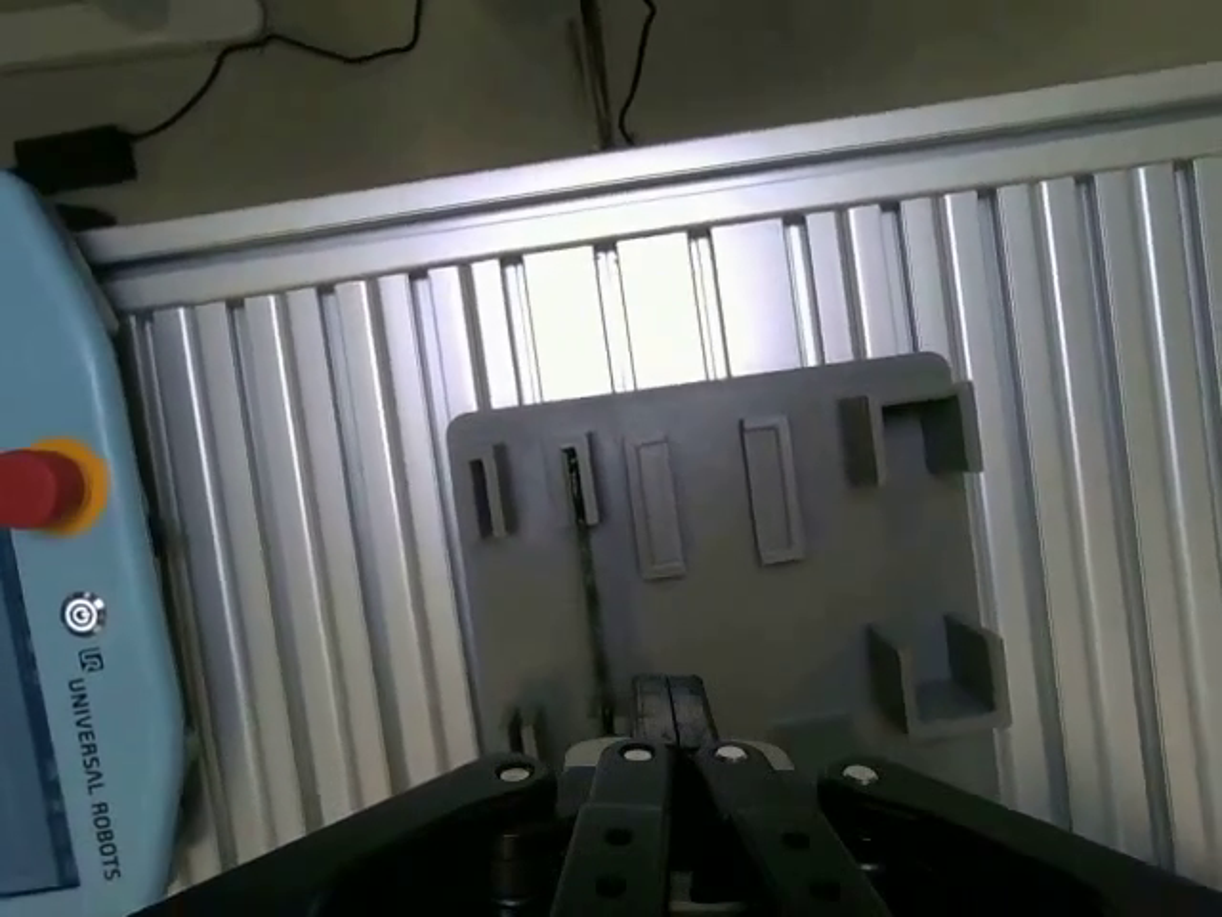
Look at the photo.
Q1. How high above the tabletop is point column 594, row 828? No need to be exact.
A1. about 23 centimeters

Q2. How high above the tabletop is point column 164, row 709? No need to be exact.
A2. about 4 centimeters

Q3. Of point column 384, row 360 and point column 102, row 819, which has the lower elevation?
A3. point column 384, row 360

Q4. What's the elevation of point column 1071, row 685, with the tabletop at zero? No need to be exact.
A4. about 0 centimeters

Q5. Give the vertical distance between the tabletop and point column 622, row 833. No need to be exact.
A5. about 23 centimeters

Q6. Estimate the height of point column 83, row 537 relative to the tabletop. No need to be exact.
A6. about 4 centimeters

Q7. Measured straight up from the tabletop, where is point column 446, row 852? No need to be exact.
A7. about 23 centimeters

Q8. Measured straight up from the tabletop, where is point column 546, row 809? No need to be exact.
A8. about 22 centimeters

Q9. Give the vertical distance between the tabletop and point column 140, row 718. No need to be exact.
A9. about 4 centimeters

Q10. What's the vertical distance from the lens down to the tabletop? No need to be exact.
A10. about 32 centimeters

